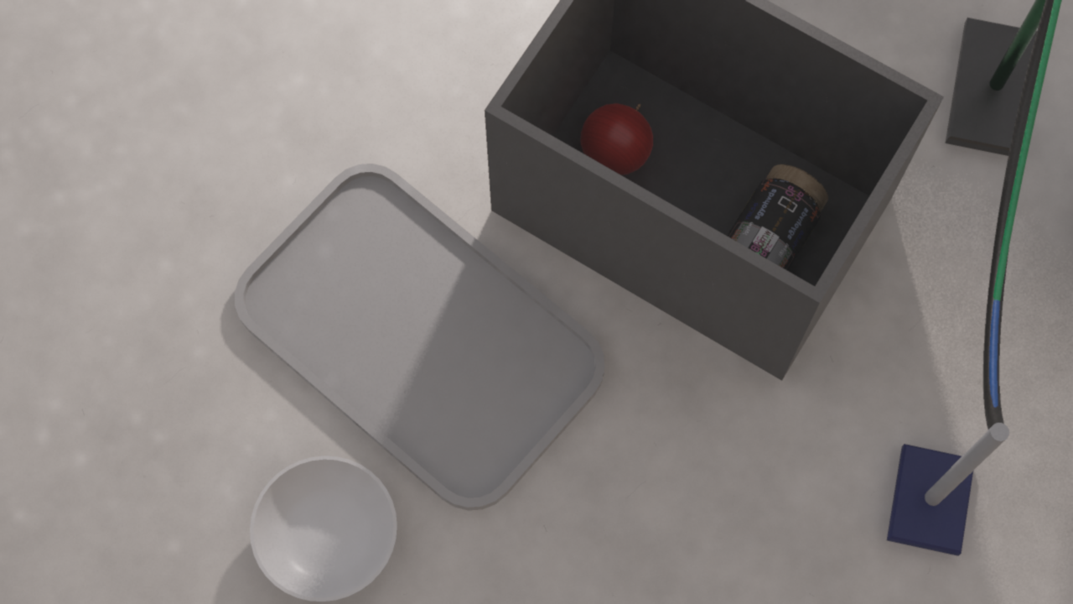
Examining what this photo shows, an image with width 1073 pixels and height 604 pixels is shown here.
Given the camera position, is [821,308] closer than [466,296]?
Yes

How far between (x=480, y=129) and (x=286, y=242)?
20.5 cm

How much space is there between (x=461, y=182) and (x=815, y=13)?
1.210ft

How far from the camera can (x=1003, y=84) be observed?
1.62 m

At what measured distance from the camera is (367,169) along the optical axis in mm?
1612

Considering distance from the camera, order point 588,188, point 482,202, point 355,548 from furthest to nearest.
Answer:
point 482,202 → point 355,548 → point 588,188

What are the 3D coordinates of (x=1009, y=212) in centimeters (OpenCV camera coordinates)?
(37.6, -7.1, 142.8)

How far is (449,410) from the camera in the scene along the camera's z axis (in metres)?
1.55

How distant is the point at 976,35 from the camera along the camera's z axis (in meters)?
1.65

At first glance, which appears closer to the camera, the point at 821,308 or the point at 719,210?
the point at 821,308

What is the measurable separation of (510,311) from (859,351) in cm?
30.8

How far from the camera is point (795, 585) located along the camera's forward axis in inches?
59.47

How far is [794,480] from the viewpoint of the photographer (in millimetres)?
1538

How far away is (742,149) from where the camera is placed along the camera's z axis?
1629mm

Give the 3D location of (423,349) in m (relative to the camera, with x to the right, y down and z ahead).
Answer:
(-0.099, 0.041, 1.571)

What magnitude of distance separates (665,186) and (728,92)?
3.97 inches

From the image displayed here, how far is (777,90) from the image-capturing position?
1538 mm

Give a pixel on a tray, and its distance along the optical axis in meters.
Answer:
[420,335], 1.575 meters
